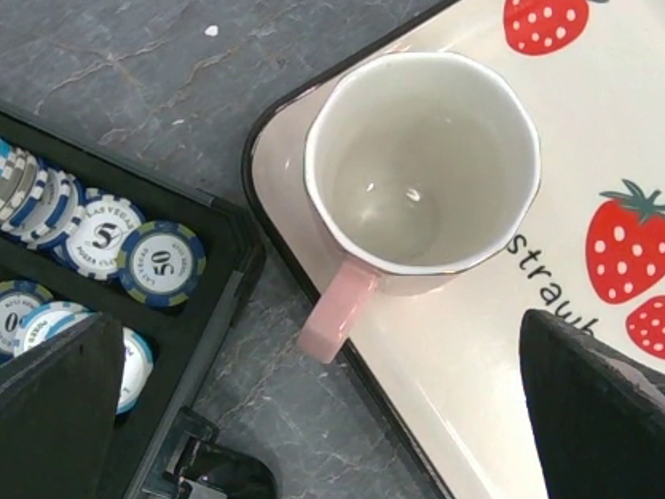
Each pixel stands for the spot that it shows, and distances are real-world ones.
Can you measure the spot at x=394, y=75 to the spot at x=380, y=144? The distance of the spot at x=394, y=75 from the spot at x=380, y=144 is about 5.2 cm.
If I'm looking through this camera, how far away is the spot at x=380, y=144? The spot at x=380, y=144 sits 30.2 cm from the camera.
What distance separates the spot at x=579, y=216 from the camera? The camera sees the spot at x=579, y=216 at a depth of 35.5 cm.
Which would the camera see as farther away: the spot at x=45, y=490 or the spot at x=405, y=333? Between the spot at x=45, y=490 and the spot at x=405, y=333, the object deeper in the scene is the spot at x=405, y=333.
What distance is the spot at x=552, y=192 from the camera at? The spot at x=552, y=192 is at a depth of 35.7 cm.
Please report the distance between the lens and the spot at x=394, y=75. From the lens, the spot at x=394, y=75 is about 25.3 cm away.
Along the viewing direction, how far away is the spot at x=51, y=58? The spot at x=51, y=58 has a depth from the camera of 37.3 cm.
